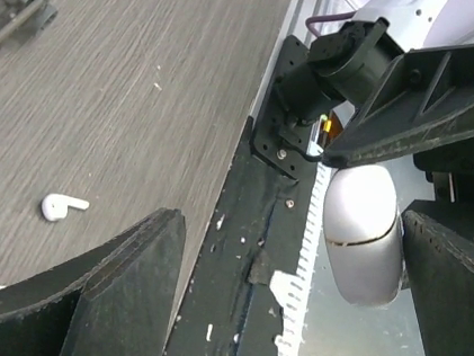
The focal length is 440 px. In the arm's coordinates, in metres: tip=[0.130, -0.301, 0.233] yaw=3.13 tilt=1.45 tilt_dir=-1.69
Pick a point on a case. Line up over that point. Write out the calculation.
Case: at (364, 236)
Where the gripper would land: (292, 218)
Offset right in the picture ≈ 0.003 m
Offset up in the picture ≈ -0.013 m
Picture right, in the arm's axes = (cos(yaw), sin(yaw)) = (cos(3.13), sin(3.13)) = (-1.000, 0.012)
Picture up, in the arm's axes = (-sin(yaw), cos(yaw)) = (-0.012, -1.000)
Move = offset right × picture right + offset up × picture up = 0.003 × (-1.000, 0.012) + (-0.013) × (-0.012, -1.000) = (-0.003, 0.013) m
New position = tip + move = (0.130, -0.301) + (-0.003, 0.013) = (0.127, -0.288) m
Length of the move = √((-0.003)² + 0.013²) = 0.013 m
Lined up before moving (within 0.02 m)? 0.013 < 0.02, so yes
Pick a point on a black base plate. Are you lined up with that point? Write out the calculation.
Black base plate: at (246, 264)
Where the gripper would land: (292, 218)
Offset right in the picture ≈ 0.137 m, after correcting for the viewing angle (in raw pixels, the point is left of the landing spot)
Offset up in the picture ≈ 0.067 m, after correcting for the viewing angle (in raw pixels, the point is below the landing spot)
Picture right, in the arm's axes = (cos(yaw), sin(yaw)) = (cos(3.13), sin(3.13)) = (-1.000, 0.012)
Picture up, in the arm's axes = (-sin(yaw), cos(yaw)) = (-0.012, -1.000)
Move = offset right × picture right + offset up × picture up = 0.137 × (-1.000, 0.012) + 0.067 × (-0.012, -1.000) = (-0.138, -0.065) m
New position = tip + move = (0.130, -0.301) + (-0.138, -0.065) = (-0.008, -0.366) m
Length of the move = √((-0.138)² + (-0.065)²) = 0.153 m
Lined up (within 0.02 m)? 0.153 ≥ 0.02, so no
